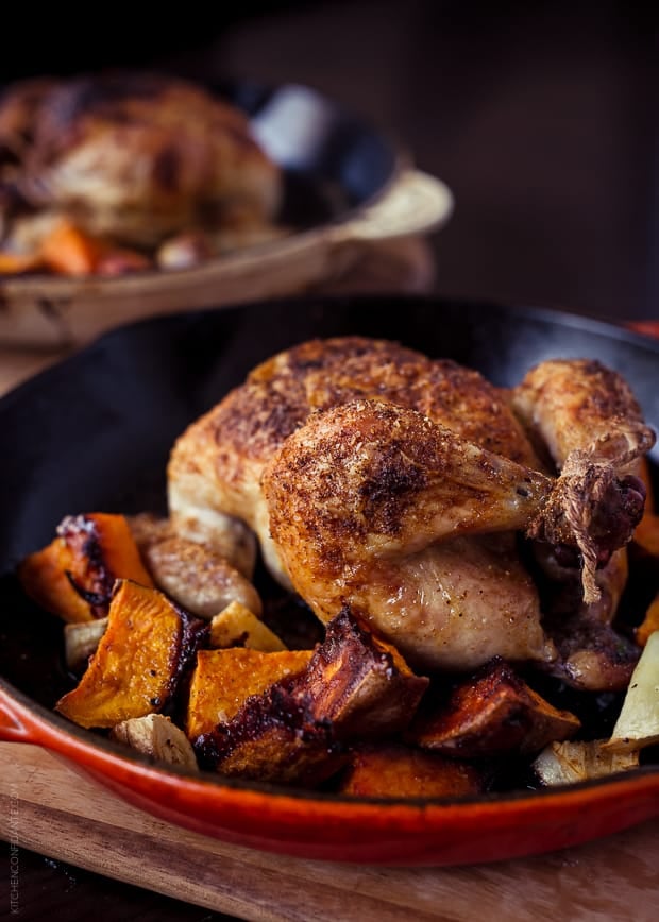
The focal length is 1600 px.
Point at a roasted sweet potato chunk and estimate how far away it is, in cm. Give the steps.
Pixel: (316, 710)
Endpoints: (207, 767), (405, 663)
Span in the image = sqrt((405 - 207)^2 + (767 - 663)^2) = 224 px
Real span ≈ 7.2 cm
Distance = focal length * real span / span in the image = 1600 * 7.2 / 224 = 51.4 cm
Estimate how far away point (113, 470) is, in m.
0.70
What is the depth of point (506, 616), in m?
0.54
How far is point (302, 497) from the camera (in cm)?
53.8
